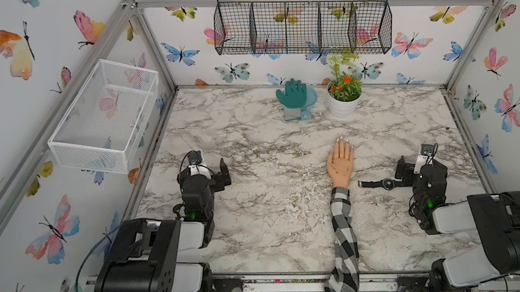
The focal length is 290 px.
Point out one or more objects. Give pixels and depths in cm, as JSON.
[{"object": "checkered sleeve forearm", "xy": [342, 285], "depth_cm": 70.6}, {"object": "potted plant white pot", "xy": [344, 93], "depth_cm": 102.7}]
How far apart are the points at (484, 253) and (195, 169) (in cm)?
65.6
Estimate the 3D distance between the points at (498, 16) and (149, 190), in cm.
128.7
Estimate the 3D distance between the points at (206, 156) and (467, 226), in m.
0.799
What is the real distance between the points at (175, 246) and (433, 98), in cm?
109.6
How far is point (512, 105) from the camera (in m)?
0.912
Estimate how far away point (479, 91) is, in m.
1.097
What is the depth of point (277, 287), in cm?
77.3
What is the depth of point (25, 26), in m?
0.626
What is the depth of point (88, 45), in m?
0.795
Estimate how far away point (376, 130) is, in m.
1.091
